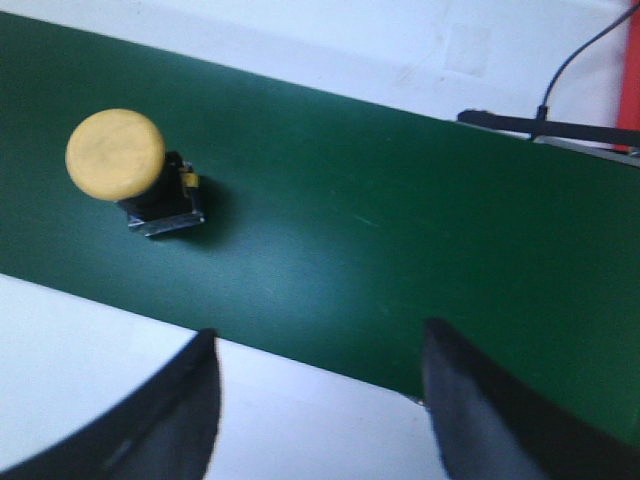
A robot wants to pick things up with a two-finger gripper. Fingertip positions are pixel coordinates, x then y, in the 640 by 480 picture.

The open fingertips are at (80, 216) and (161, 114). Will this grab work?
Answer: Yes

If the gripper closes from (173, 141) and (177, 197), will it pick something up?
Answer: No

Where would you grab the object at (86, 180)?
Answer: [[89, 224], [190, 130]]

